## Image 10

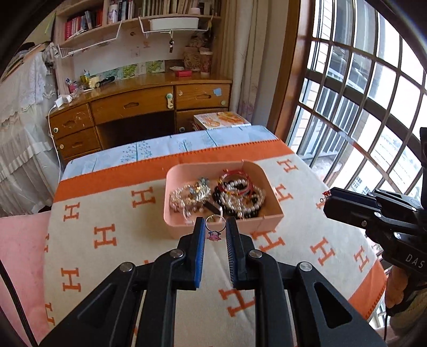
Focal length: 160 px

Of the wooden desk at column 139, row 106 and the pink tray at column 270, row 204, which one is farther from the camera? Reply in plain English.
The more distant is the wooden desk.

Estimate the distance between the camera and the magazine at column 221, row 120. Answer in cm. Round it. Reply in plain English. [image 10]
The camera is 77 cm from the magazine at column 221, row 120.

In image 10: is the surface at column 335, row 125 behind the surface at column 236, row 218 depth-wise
Yes

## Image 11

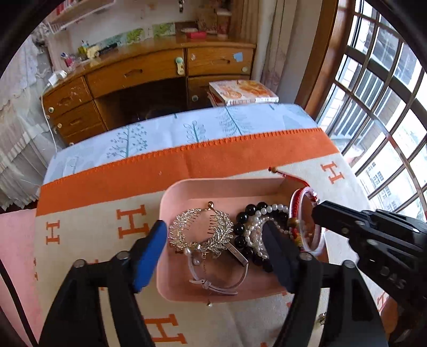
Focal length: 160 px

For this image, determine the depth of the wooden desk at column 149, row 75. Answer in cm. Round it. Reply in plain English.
Maybe 60 cm.

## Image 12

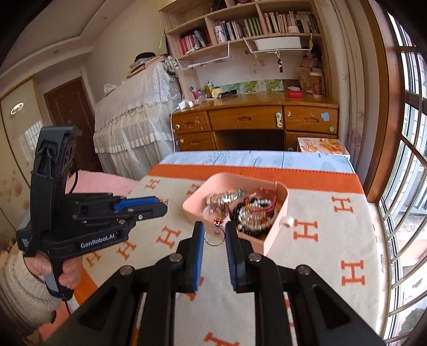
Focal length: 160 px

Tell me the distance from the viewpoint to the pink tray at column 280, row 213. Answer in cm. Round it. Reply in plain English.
It's 24 cm away.

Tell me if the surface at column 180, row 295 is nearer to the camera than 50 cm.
Yes

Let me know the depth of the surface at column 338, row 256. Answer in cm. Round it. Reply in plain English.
Roughly 18 cm from the viewpoint.

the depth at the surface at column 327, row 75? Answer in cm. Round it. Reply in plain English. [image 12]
That's 71 cm.

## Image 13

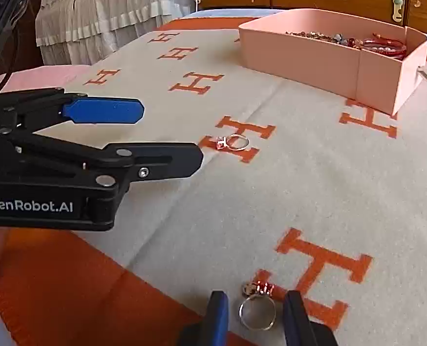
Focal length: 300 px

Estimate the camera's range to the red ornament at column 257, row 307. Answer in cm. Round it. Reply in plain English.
12 cm.

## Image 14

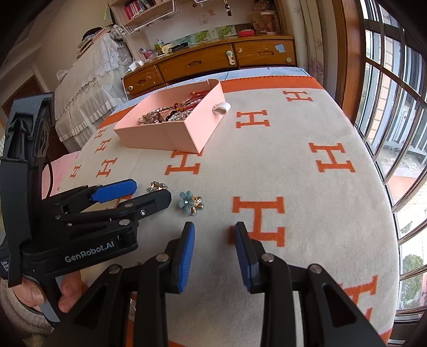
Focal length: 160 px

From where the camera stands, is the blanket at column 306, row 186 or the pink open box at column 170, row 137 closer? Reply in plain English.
The blanket is nearer the lens.

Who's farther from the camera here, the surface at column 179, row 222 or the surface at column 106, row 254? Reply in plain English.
The surface at column 179, row 222 sits farther back.

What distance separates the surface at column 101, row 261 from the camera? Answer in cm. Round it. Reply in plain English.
Roughly 7 cm.

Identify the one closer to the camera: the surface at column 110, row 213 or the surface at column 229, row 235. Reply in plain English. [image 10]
Pretty sure it's the surface at column 229, row 235.

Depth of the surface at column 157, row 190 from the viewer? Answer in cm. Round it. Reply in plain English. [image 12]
46 cm from the camera.

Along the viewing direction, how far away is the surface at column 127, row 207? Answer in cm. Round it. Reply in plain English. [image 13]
I'd estimate 18 cm.

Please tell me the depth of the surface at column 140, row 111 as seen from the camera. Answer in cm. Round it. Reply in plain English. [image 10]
The camera is 80 cm from the surface at column 140, row 111.

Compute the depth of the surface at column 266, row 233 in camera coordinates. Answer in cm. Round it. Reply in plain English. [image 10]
26 cm or so.

